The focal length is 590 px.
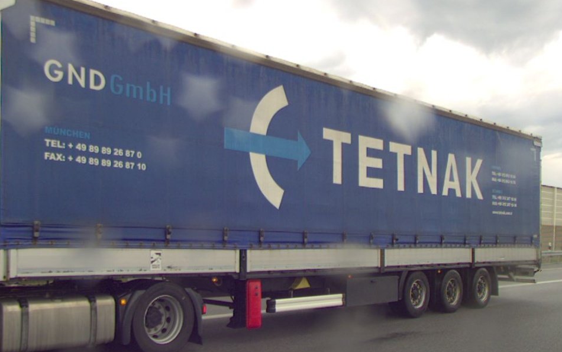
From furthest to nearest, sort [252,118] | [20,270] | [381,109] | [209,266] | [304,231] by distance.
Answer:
[381,109] > [304,231] > [252,118] > [209,266] > [20,270]

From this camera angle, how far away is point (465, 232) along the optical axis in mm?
12469

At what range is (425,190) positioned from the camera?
11.5m

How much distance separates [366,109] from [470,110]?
11.9 ft

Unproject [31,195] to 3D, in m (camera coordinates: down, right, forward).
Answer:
(0.20, -2.74, 6.25)

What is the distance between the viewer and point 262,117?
28.1 feet

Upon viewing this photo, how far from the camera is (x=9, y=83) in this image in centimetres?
601

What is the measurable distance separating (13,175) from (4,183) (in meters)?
0.84

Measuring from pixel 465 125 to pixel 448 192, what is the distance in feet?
5.09

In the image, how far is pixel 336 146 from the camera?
9701mm

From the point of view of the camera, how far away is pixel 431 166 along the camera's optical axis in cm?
1176

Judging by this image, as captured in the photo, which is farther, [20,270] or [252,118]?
[252,118]

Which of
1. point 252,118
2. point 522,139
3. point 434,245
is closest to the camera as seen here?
point 252,118

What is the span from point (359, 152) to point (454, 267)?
3762 millimetres

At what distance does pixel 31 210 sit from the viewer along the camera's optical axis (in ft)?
20.5

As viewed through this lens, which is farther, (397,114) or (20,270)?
(397,114)

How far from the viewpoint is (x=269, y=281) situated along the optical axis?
850 centimetres

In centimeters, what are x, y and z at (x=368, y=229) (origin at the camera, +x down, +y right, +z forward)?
(88, 148, 1013)

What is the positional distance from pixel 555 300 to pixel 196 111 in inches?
432

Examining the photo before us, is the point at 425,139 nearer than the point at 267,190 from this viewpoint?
No

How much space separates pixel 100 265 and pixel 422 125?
7.23 metres

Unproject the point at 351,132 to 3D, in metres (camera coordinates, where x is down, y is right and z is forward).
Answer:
(-0.68, 1.16, 10.01)

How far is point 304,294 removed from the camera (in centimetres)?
921
